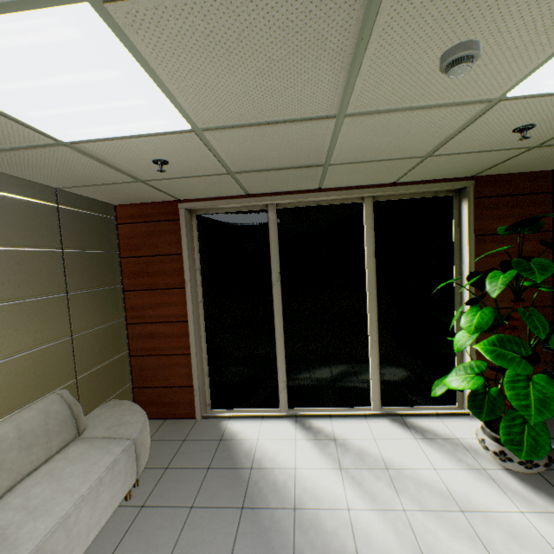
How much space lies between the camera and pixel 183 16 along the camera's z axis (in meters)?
1.05

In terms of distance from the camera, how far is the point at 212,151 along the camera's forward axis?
2.36 m

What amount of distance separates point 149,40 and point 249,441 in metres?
3.99

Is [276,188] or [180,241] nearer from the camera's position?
[276,188]

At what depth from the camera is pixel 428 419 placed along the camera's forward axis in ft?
12.7

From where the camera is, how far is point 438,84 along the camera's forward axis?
1.58 meters

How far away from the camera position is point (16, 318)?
2598 millimetres

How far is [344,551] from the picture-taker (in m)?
2.21

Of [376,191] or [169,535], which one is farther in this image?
[376,191]

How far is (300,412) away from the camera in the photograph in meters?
4.14

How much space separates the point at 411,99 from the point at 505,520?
11.3 feet

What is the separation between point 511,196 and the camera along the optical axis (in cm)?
367

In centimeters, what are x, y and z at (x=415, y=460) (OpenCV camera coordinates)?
(156, 207, 313)

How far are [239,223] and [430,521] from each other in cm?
390

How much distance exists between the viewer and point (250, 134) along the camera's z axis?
2.06m

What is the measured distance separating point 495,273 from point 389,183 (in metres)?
1.72

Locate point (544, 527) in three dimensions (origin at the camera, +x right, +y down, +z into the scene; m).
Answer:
(2.23, 2.08, 2.30)

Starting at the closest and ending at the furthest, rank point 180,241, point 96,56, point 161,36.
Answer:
1. point 161,36
2. point 96,56
3. point 180,241

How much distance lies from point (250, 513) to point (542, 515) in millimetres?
2562

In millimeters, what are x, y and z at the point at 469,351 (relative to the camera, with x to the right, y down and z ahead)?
(2660, 1022, 3826)

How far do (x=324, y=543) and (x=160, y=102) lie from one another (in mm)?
3437

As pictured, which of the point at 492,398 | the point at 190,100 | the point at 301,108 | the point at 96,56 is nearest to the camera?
the point at 96,56

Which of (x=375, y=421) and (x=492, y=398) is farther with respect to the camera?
(x=375, y=421)
